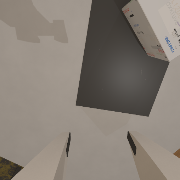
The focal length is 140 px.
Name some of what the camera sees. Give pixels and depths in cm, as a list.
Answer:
- box (161, 23): 22.0 cm

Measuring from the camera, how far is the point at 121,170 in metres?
0.471

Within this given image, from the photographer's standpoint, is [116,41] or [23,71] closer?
[116,41]

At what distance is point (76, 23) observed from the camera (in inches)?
12.11

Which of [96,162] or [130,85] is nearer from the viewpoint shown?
[130,85]

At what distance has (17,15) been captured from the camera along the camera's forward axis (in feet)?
0.989

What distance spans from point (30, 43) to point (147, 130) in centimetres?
40.3

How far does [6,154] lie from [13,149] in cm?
3.6

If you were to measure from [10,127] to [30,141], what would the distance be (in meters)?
0.073

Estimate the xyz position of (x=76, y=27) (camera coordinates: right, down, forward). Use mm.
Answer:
(-30, -143, 310)

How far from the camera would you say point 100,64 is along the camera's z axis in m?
0.339

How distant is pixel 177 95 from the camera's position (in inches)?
14.62

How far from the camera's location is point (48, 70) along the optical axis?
1.131 ft

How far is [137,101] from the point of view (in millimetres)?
376

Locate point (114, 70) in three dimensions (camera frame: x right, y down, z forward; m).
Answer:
(0.063, -0.049, 0.345)

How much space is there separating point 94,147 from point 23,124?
0.226 metres

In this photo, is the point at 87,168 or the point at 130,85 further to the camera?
the point at 87,168

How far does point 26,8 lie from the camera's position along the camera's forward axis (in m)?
0.297
